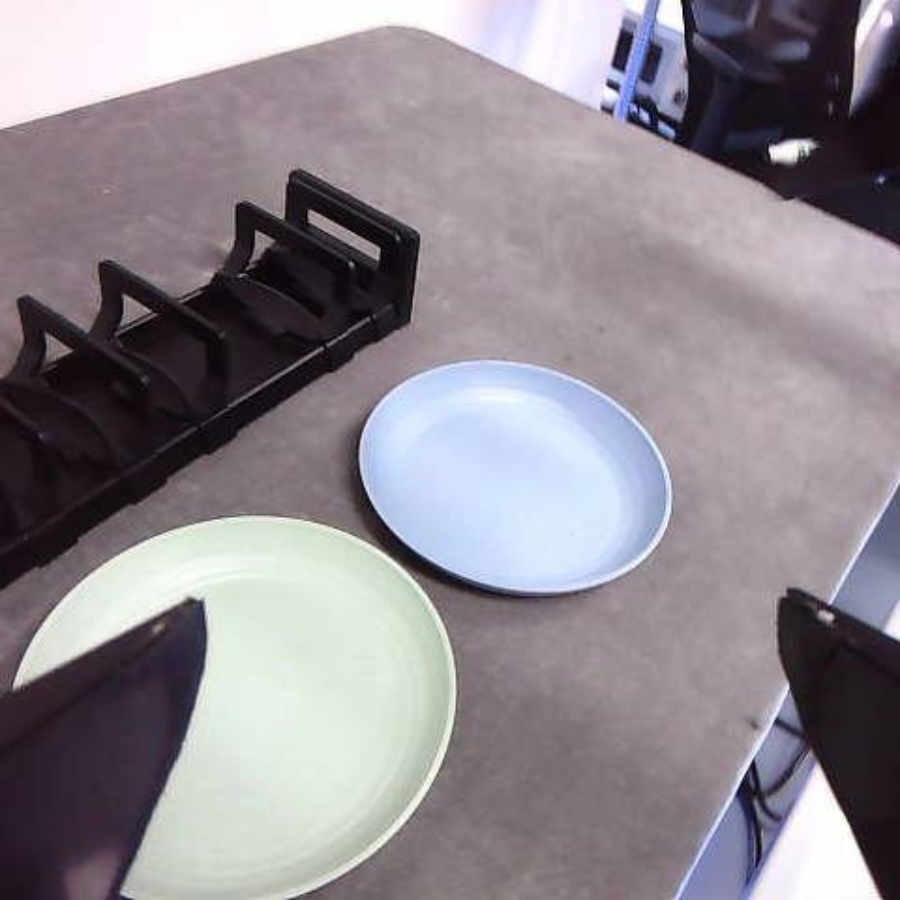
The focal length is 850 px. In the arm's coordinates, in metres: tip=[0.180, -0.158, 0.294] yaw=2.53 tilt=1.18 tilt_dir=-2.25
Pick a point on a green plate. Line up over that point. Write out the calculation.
Green plate: pixel (319, 730)
Spot straight below the gripper: below the picture
Gap right in the picture ≈ -0.048 m
Gap up in the picture ≈ 0.133 m
Picture right, in the arm's axes = (cos(yaw), sin(yaw)) = (cos(2.53), sin(2.53)) = (-0.819, 0.574)
Picture up, in the arm's axes = (-sin(yaw), cos(yaw)) = (-0.574, -0.819)
Move = gap right * picture right + gap up * picture up = -0.048 * (-0.819, 0.574) + 0.133 * (-0.574, -0.819) = (-0.037, -0.136) m
Target = tip + move = (0.180, -0.158) + (-0.037, -0.136) = (0.143, -0.294) m
Distance to move = sqrt((-0.037)^2 + (-0.136)^2) = 0.141 m
Lined up already (within 0.02 m)? 0.141 >= 0.02, so no
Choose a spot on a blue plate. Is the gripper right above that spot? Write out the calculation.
Blue plate: pixel (507, 469)
Spot straight below the gripper: below the picture
Gap right in the picture ≈ 0.048 m
Gap up in the picture ≈ 0.325 m
Picture right, in the arm's axes = (cos(yaw), sin(yaw)) = (cos(2.53), sin(2.53)) = (-0.819, 0.574)
Picture up, in the arm's axes = (-sin(yaw), cos(yaw)) = (-0.574, -0.819)
Move = gap right * picture right + gap up * picture up = 0.048 * (-0.819, 0.574) + 0.325 * (-0.574, -0.819) = (-0.226, -0.239) m
Target = tip + move = (0.180, -0.158) + (-0.226, -0.239) = (-0.046, -0.397) m
Distance to move = sqrt((-0.226)^2 + (-0.239)^2) = 0.329 m
Lined up (within 0.02 m)? 0.329 >= 0.02, so no
